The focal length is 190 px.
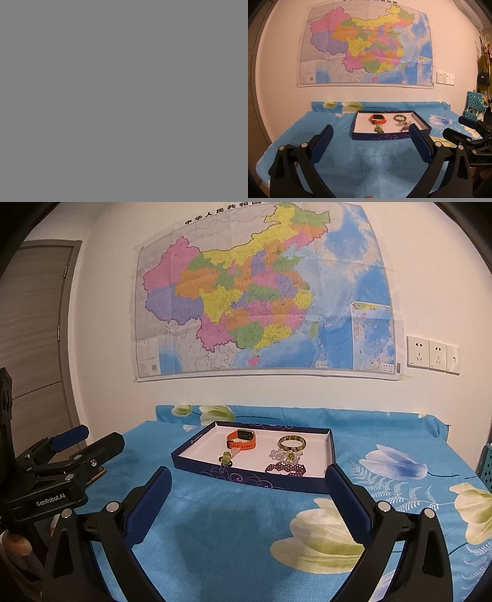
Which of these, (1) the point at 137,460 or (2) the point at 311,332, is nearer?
(1) the point at 137,460

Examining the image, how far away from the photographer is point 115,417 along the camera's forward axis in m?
0.82

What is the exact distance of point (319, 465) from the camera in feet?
1.06

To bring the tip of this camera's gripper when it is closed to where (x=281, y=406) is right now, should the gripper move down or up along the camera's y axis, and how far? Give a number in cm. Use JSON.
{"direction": "up", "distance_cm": 6.1}

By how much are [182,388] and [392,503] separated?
0.65 m

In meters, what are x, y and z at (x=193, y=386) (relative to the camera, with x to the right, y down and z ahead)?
(-0.178, -0.095, 0.607)

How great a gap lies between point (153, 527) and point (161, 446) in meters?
0.26

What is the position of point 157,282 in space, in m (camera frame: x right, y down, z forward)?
(-0.334, -0.495, 0.520)

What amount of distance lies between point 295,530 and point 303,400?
37.6cm

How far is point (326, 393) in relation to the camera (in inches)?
19.04

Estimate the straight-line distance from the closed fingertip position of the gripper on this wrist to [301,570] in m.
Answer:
0.14

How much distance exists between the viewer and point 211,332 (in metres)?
0.53

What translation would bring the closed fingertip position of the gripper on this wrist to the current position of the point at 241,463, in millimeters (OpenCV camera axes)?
(-12, 57, 227)

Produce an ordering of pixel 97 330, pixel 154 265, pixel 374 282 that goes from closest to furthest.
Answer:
pixel 374 282 < pixel 154 265 < pixel 97 330

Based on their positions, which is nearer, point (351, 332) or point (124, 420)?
point (351, 332)

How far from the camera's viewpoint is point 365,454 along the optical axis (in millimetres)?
333

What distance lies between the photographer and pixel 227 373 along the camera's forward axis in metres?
0.55

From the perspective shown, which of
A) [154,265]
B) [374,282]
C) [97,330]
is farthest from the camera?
[97,330]

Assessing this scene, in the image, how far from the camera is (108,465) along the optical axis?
34.3cm

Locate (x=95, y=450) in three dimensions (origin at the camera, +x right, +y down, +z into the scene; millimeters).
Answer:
(-114, 27, 106)

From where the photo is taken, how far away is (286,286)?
416 millimetres

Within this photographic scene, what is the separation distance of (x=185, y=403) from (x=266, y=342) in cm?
34.3

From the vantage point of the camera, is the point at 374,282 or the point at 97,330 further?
the point at 97,330

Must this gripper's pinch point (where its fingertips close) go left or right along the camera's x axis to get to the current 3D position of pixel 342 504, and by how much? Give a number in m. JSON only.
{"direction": "right", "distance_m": 0.047}

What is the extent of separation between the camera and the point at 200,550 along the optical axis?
0.579 ft

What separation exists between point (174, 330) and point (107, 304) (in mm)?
532

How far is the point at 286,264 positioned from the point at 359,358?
0.33 m
